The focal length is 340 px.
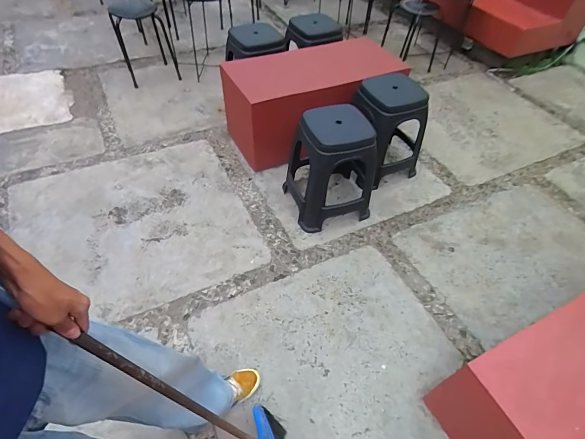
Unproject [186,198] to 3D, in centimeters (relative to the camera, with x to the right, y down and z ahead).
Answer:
(-53.9, -10.2, 176.6)

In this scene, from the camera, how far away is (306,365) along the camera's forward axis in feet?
4.01

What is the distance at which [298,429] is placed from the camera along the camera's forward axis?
108.2cm

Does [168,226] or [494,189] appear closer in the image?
[168,226]

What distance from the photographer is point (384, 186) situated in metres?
1.83

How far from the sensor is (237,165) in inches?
77.10

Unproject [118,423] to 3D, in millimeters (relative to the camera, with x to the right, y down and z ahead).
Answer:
(-541, 635, 1031)

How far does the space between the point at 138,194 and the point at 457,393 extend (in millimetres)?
1617

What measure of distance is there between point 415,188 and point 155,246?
1343 millimetres

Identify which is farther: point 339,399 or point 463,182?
point 463,182

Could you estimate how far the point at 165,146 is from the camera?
2058 mm

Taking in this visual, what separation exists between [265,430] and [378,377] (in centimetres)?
45.1

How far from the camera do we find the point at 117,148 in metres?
2.04

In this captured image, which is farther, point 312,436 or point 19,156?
point 19,156

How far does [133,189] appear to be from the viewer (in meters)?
1.79

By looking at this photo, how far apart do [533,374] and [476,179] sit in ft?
3.91

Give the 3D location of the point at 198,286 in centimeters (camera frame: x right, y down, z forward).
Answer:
(-39.7, 28.6, 143.5)

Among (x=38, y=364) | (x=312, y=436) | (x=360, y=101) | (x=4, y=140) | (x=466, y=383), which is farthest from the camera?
(x=4, y=140)

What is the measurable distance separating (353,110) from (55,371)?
130.8cm

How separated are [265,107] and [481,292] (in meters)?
1.25

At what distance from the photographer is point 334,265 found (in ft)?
4.94

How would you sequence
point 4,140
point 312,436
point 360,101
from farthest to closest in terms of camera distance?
point 4,140
point 360,101
point 312,436

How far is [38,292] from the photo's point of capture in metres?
0.39
